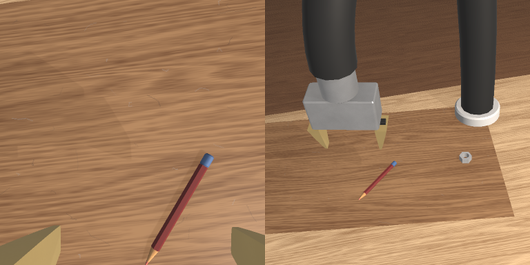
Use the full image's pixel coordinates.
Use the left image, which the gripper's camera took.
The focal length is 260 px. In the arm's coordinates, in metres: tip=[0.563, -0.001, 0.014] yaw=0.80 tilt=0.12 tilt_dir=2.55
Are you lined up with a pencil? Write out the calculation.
Pencil: at (179, 205)
Spot straight below the gripper: (141, 204)
Offset right in the picture: about 0.031 m
Offset up in the picture: about 0.001 m
Picture right, in the arm's axes = (cos(yaw), sin(yaw)) = (cos(0.80), sin(0.80)) = (0.697, 0.717)
Picture up, in the arm's axes = (-sin(yaw), cos(yaw)) = (-0.717, 0.697)
Move = offset right * picture right + offset up * picture up = 0.031 * (0.697, 0.717) + 0.001 * (-0.717, 0.697) = (0.021, 0.023) m
New position = tip + move = (0.563, -0.001) + (0.021, 0.023) = (0.584, 0.022) m
Length of the move = sqrt(0.021^2 + 0.023^2) = 0.031 m
Lined up (within 0.02 m)? 0.031 >= 0.02, so no
